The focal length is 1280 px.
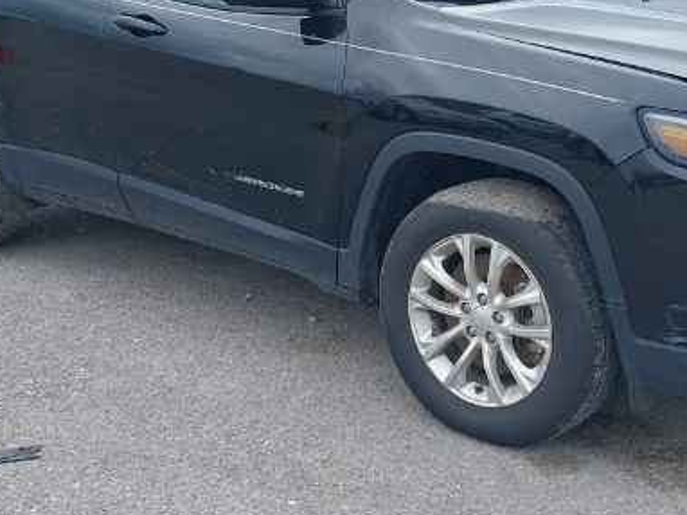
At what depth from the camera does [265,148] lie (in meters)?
4.32

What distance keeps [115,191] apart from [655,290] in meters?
2.32

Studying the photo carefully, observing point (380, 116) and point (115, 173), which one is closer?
point (380, 116)

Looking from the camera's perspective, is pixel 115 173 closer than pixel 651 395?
No

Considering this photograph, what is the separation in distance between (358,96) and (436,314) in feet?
2.35

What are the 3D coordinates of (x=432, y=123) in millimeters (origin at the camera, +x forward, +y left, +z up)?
(3804, -265, 399)

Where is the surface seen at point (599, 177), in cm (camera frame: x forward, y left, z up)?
(345, -70, 22)

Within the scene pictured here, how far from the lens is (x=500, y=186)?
3.76 m

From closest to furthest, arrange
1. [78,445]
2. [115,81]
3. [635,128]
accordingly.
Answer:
[635,128] < [78,445] < [115,81]

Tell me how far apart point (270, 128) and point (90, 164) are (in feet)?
3.48

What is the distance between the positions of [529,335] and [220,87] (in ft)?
4.72

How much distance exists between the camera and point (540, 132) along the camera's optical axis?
3.55 m

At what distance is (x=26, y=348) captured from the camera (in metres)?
4.76

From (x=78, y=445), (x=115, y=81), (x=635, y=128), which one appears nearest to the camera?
(x=635, y=128)

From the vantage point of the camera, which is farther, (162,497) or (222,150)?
(222,150)

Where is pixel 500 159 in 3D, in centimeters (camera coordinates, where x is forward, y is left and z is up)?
(365, -45, 28)

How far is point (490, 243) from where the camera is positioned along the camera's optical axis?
3736 millimetres

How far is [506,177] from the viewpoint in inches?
150

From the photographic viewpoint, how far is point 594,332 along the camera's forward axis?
11.6 feet

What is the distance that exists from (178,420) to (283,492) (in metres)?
0.62

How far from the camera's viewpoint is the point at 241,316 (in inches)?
199

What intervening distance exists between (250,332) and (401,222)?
1067 mm

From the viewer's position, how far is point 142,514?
141 inches
